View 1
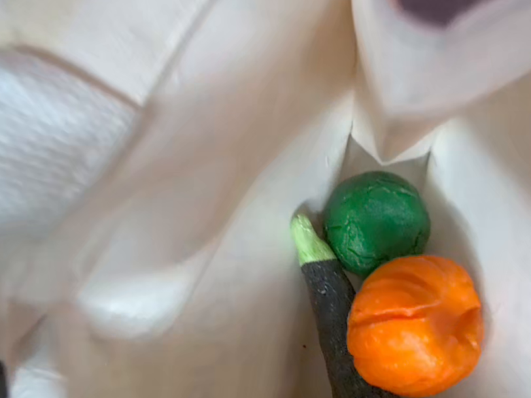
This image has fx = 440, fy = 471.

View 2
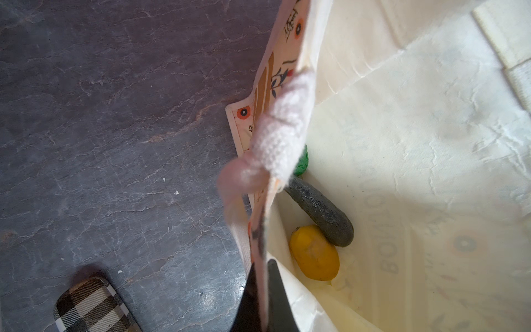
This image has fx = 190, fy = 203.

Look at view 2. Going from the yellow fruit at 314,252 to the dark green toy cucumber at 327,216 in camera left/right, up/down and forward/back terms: 18 mm right, 50 mm up and 1 mm back.
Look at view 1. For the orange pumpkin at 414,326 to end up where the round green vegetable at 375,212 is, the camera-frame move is 9 mm left, 52 mm up and 53 mm forward.
